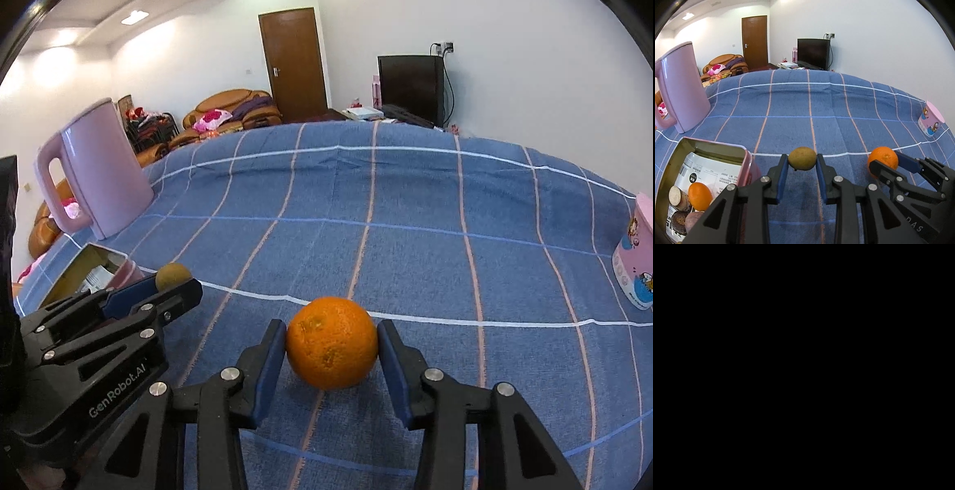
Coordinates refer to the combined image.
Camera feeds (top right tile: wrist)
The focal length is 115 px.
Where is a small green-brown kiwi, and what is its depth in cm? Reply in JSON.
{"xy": [802, 158], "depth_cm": 10.6}
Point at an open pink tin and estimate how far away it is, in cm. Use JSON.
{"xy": [745, 161], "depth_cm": 10.0}
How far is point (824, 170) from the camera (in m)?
0.090
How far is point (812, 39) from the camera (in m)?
1.272
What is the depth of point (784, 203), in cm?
11.1
